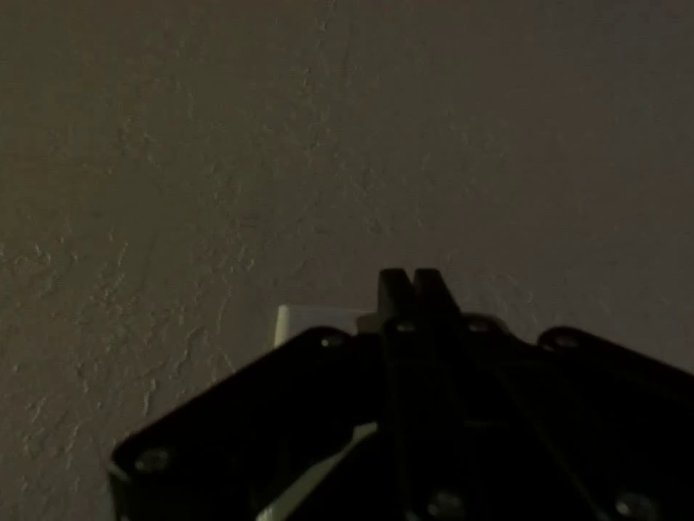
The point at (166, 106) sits 27 cm from the camera.
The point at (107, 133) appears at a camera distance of 25 cm.
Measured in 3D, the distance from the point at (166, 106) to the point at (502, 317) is 20 cm.
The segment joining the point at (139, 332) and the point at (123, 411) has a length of 3 cm.
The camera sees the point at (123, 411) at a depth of 17 cm.
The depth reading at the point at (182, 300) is 19 cm.
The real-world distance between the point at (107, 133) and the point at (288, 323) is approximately 14 cm.
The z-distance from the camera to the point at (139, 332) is 18 cm.
